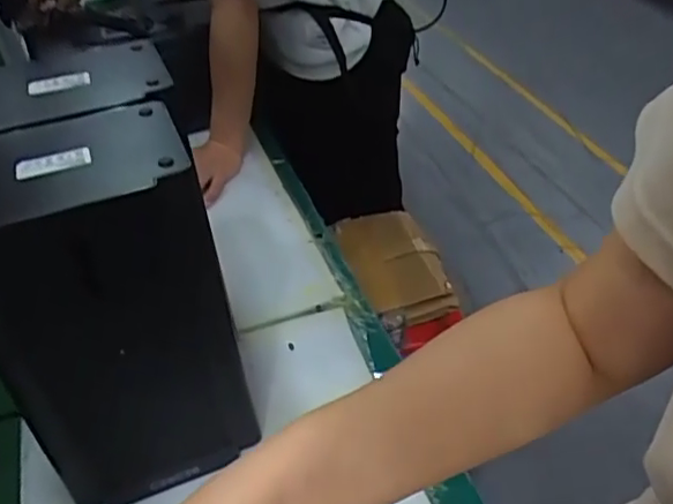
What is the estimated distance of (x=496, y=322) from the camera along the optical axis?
375mm

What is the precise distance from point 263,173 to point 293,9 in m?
0.285

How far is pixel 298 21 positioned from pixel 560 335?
94.7cm

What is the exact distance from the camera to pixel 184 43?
125.0 cm

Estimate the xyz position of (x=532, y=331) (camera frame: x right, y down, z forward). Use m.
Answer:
(0.108, 0.044, 0.367)

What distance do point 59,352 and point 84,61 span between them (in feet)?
0.969

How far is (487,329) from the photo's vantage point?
14.58 inches

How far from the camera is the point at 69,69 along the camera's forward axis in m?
0.698

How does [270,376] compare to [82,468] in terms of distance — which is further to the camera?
[270,376]

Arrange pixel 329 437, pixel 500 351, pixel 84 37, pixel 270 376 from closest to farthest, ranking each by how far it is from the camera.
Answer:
pixel 329 437 → pixel 500 351 → pixel 270 376 → pixel 84 37

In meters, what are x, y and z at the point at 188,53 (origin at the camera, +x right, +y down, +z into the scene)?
(-0.267, -0.362, 1.273)

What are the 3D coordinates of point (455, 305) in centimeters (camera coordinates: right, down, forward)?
(21.3, 9.5, 120.1)

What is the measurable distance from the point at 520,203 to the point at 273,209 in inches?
52.77

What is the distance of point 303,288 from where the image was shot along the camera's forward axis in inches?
36.83

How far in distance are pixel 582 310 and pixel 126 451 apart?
0.471 meters

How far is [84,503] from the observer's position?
69.6 cm

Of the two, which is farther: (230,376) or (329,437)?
(230,376)

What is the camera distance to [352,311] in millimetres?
900

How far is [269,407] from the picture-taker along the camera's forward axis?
2.723ft

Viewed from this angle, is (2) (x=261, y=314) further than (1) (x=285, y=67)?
No

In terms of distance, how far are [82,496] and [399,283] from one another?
683 mm

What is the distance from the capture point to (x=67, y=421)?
610 mm

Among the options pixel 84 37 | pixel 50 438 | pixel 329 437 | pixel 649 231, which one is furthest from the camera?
pixel 84 37
